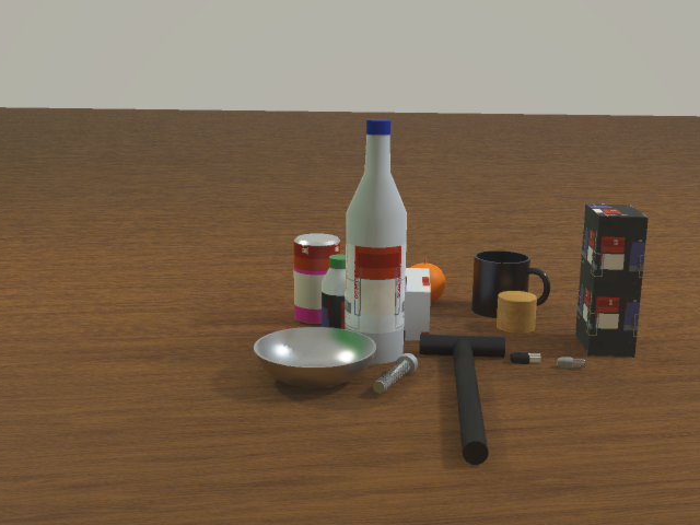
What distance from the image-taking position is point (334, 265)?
1.140 meters

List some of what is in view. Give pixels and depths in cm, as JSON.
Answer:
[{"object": "bowl", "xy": [315, 353], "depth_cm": 108.3}, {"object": "bottle", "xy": [376, 251], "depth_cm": 105.0}, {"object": "mug", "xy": [501, 279], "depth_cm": 125.9}, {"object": "plug", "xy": [524, 358], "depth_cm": 108.3}]

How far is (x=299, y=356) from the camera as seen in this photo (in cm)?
107.7

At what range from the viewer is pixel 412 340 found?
117.0 centimetres

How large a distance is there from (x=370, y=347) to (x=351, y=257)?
0.373 feet

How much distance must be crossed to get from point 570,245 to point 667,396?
811mm

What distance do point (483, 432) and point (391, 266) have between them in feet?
0.930

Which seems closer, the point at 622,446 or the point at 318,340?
the point at 622,446

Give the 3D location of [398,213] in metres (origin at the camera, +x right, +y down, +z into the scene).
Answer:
(0.060, -0.060, 1.052)

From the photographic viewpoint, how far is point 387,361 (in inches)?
42.85

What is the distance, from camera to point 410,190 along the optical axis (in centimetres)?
243.8

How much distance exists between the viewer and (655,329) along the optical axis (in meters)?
1.228

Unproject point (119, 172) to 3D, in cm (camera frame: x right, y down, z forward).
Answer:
(-70.9, -27.8, 269.8)

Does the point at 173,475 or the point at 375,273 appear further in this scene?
the point at 375,273

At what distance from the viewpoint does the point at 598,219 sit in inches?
42.31

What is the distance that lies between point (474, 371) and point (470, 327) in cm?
23.3

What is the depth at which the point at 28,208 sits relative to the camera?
6.842 ft

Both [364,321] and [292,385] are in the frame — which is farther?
[364,321]
